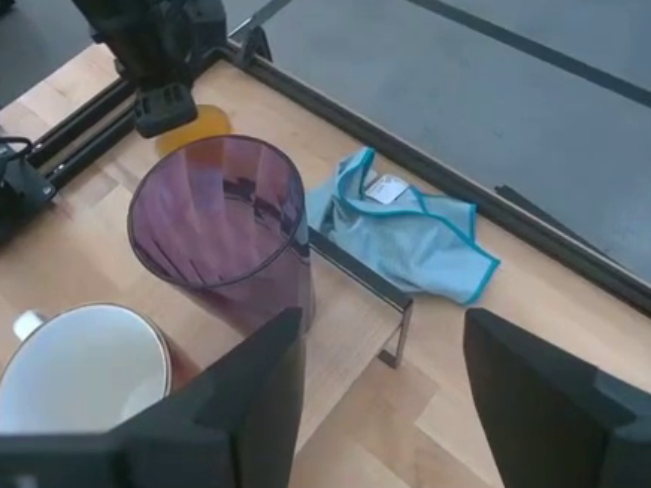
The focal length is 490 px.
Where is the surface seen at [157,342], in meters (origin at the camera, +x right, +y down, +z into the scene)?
(-0.088, 0.052, 0.257)

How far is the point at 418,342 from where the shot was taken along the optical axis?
50.9cm

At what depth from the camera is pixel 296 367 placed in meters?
0.09

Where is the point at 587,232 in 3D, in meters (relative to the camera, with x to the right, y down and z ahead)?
(0.811, -0.037, 1.461)

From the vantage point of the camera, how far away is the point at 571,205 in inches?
59.52

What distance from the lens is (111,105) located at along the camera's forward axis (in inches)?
27.46

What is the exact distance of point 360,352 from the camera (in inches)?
14.28

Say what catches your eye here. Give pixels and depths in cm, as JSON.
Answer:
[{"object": "red mug", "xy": [81, 388], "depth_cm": 25.3}, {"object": "tumbler", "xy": [223, 223], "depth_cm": 32.4}, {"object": "teal cloth", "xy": [417, 241], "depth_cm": 53.8}]

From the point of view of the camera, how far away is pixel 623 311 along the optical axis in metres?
0.50

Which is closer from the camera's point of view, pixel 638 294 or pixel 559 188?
pixel 638 294

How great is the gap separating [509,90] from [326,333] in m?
1.68

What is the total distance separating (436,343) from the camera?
50.6cm

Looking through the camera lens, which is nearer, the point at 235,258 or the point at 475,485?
the point at 235,258

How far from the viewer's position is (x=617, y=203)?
58.98 inches

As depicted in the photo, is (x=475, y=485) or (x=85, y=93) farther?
(x=85, y=93)

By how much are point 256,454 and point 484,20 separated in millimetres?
2214

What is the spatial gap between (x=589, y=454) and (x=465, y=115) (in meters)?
1.80

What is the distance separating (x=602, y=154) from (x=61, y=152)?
5.235ft
